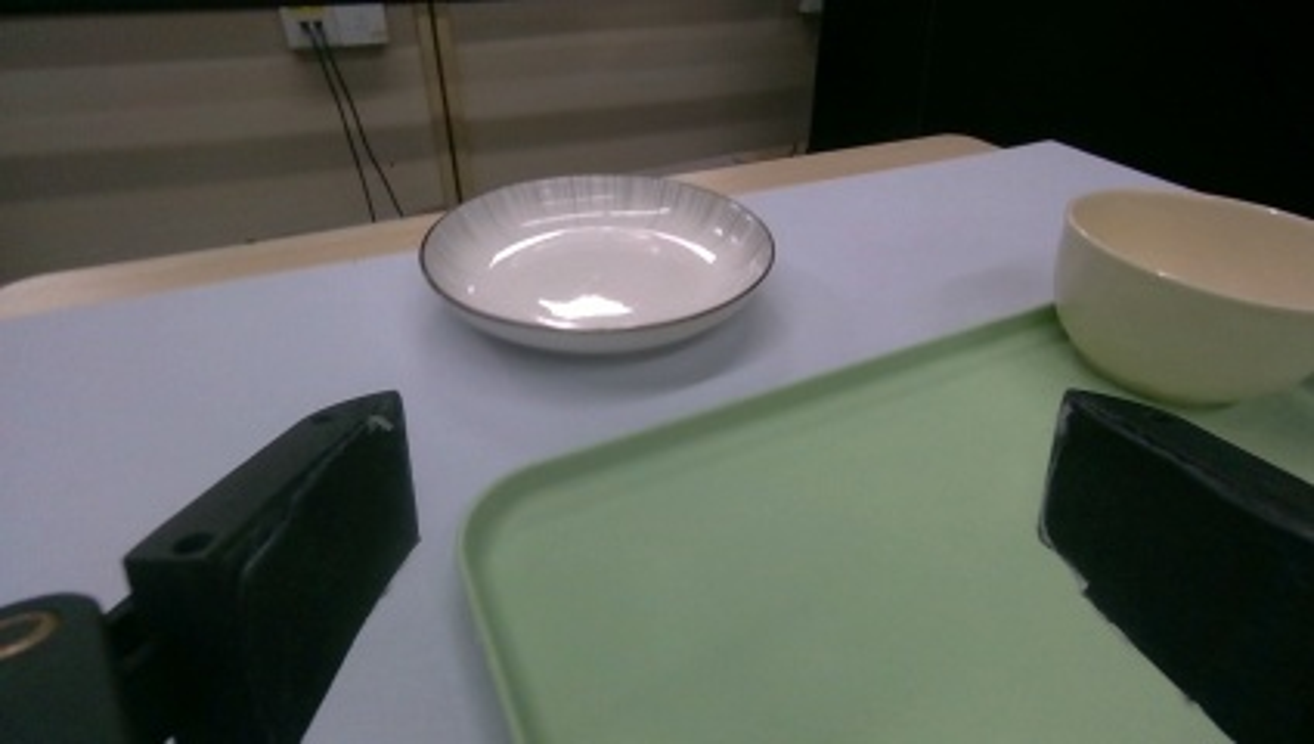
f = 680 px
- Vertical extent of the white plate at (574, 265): 0.031 metres
